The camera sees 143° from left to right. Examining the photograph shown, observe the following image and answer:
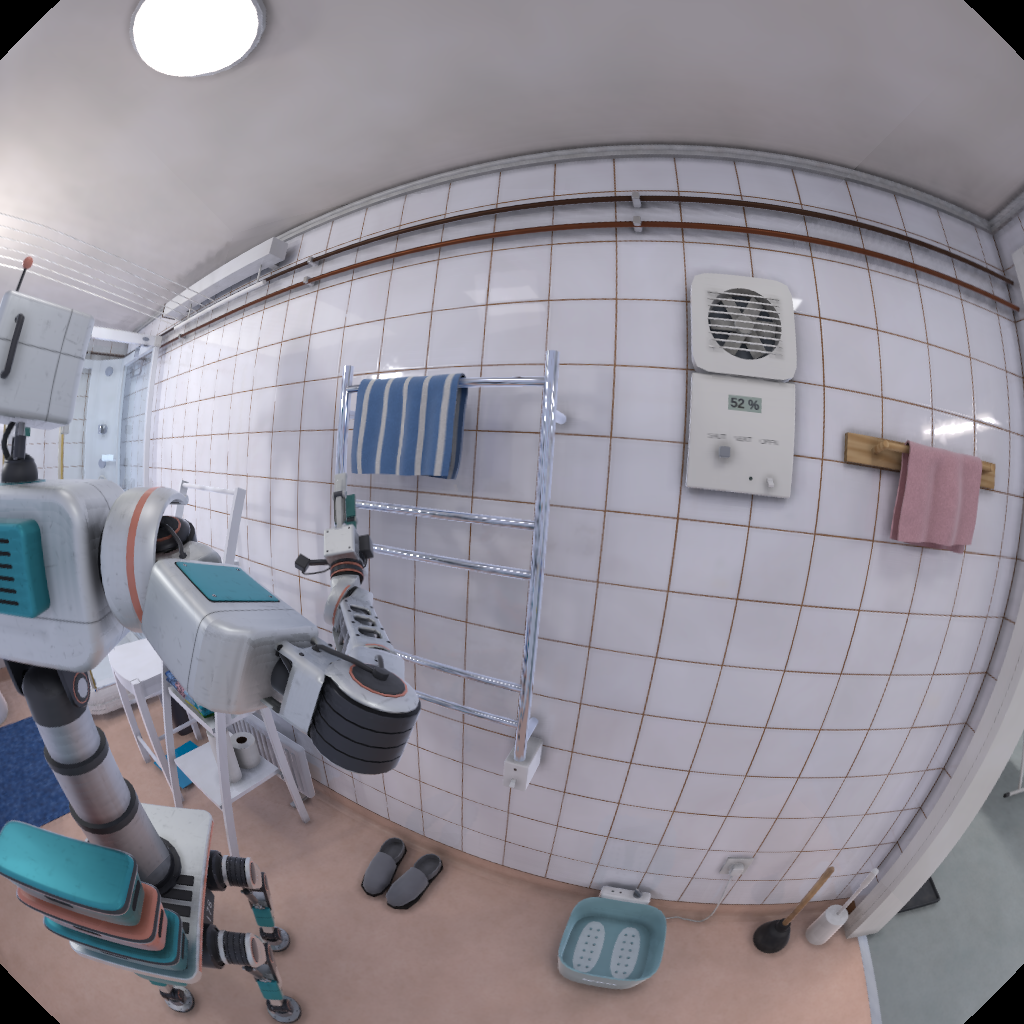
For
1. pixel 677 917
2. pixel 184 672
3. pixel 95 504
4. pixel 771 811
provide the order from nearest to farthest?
pixel 184 672
pixel 95 504
pixel 771 811
pixel 677 917

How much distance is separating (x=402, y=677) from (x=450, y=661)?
2.051ft

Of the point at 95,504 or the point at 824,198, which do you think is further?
the point at 824,198

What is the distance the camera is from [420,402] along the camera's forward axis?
837 mm

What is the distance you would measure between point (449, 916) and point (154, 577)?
1351 mm

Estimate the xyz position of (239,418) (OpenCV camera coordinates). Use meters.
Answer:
(-1.004, -0.345, 1.261)

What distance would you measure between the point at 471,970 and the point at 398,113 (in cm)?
227.3

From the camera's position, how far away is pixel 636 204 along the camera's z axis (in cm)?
72.9

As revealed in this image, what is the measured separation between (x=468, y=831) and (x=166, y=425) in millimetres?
2232

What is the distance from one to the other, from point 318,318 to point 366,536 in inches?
31.88

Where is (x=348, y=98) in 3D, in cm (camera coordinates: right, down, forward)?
(-37.2, -94.0, 54.0)

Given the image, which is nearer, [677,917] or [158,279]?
[677,917]

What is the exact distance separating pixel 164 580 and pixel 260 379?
45.87 inches

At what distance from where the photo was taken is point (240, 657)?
0.992 ft

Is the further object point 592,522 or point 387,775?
point 387,775

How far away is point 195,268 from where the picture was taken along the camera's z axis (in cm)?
122.8

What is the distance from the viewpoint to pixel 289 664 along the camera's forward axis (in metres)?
0.338

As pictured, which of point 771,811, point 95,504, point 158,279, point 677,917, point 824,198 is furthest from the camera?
point 158,279

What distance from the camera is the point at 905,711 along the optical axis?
0.596m

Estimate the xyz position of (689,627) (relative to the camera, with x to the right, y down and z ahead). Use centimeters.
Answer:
(37.8, 24.6, 79.7)

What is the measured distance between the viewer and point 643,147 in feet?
2.267

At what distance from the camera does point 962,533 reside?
0.487 meters

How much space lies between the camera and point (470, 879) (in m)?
1.024
